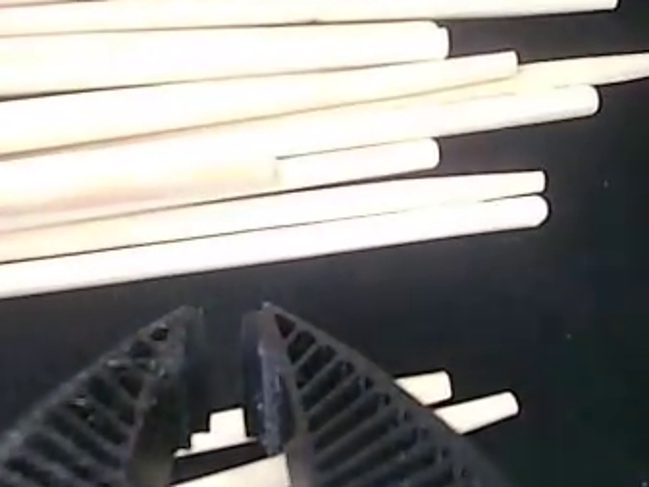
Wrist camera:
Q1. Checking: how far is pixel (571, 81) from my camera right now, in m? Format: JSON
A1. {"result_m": 0.17}

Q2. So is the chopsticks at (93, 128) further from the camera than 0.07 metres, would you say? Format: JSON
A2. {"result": true}

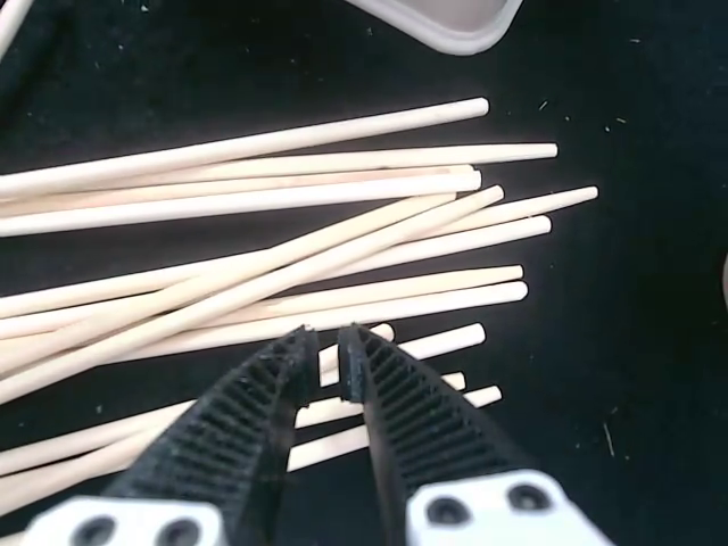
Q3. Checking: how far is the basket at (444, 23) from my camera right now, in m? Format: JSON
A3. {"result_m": 0.17}

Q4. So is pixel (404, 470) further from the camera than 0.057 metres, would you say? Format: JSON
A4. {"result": true}

